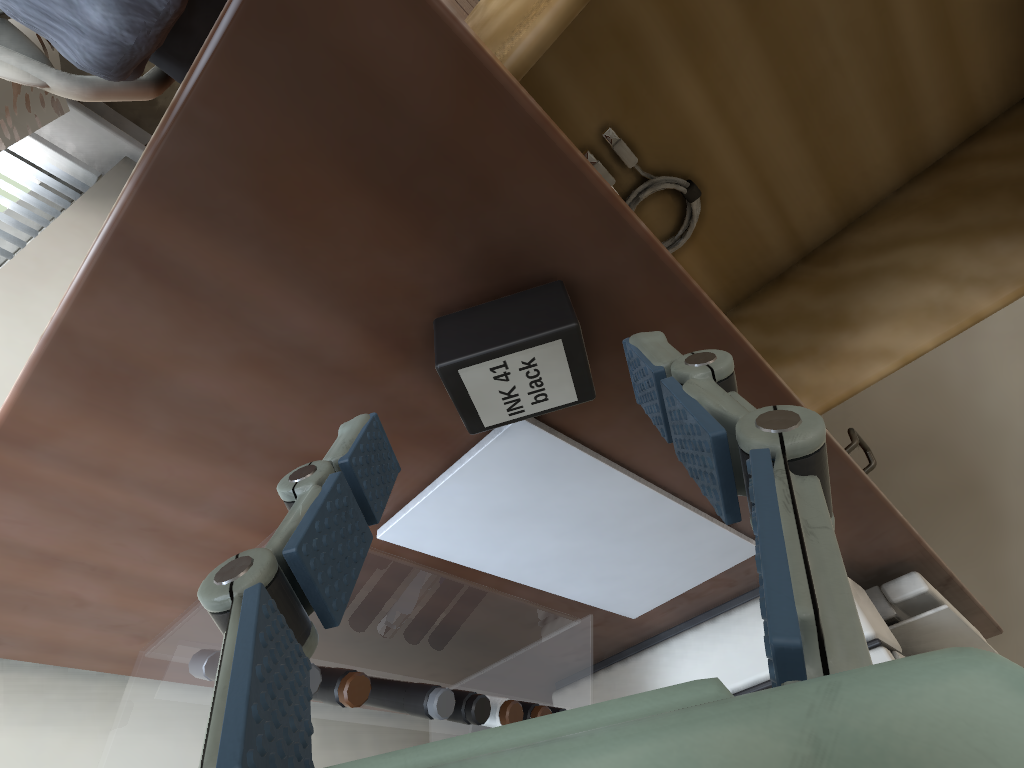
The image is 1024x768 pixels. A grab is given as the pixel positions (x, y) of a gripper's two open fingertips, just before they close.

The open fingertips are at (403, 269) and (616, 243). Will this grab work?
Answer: No

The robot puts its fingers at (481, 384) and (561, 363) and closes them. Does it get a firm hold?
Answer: No

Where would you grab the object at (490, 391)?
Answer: [[412, 363], [610, 343]]

